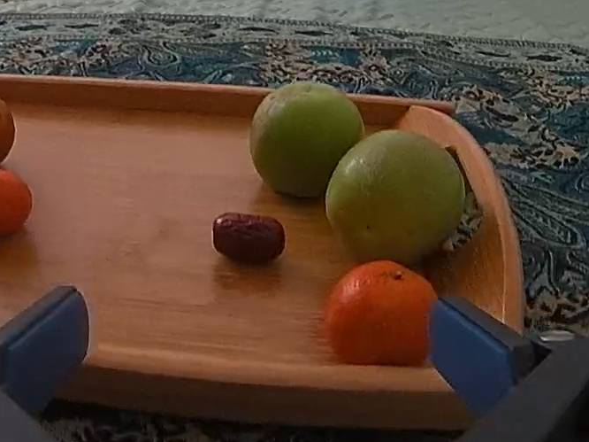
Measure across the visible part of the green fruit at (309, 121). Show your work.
Actual span: about 5.6 cm
Opposite edges: (268, 183), (332, 88)
Apparent span = sqrt((332 - 268)^2 + (183 - 88)^2) = 115 px
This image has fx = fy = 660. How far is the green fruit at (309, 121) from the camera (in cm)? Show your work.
Depth = focal length * actual span / apparent span = 660 * 5.6 / 115 = 32.1 cm
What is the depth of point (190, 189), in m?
0.336
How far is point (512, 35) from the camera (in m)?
0.679
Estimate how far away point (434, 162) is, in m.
0.262
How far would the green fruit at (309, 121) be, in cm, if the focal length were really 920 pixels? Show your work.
Depth = focal length * actual span / apparent span = 920 * 5.6 / 115 = 44.8 cm
